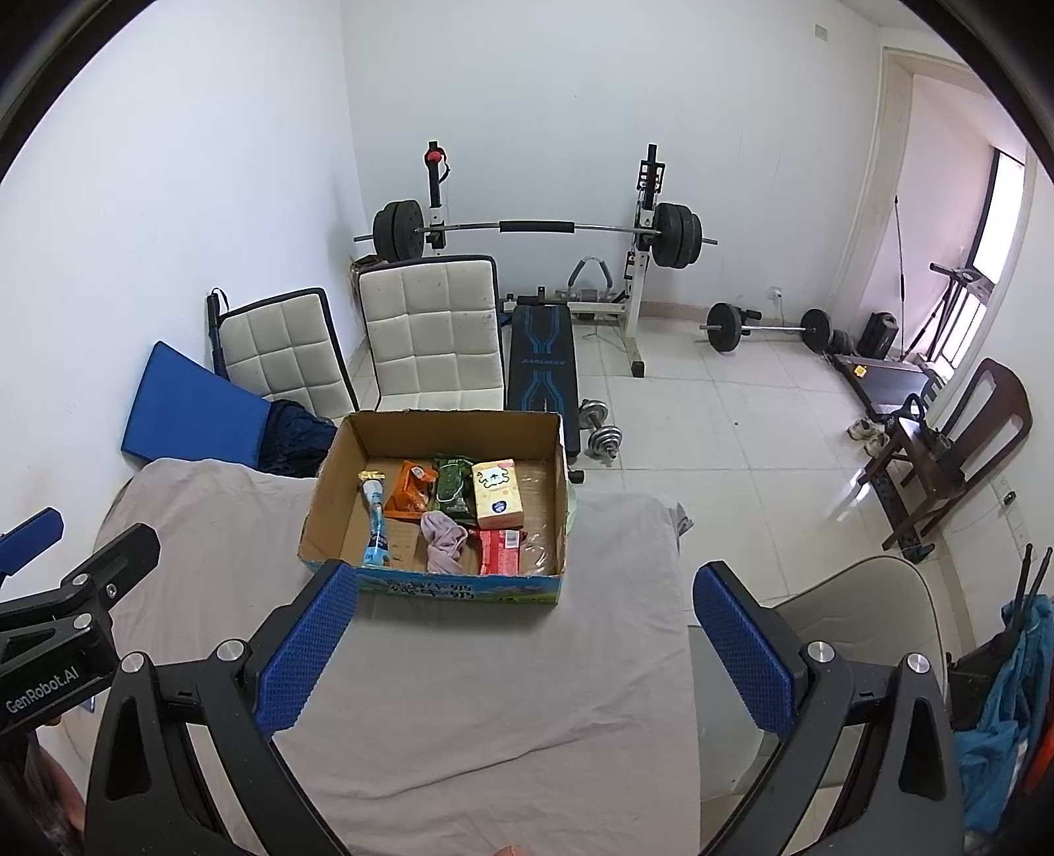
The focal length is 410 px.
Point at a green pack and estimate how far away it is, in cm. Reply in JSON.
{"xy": [450, 487], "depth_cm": 57.1}
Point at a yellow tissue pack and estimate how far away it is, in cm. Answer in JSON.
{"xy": [499, 492], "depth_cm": 55.9}
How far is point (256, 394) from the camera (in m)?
1.05
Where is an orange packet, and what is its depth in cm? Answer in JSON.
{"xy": [408, 495], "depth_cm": 56.8}
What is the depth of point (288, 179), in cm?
108.7
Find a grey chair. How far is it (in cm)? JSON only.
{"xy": [855, 612], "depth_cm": 45.0}
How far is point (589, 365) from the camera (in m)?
1.96
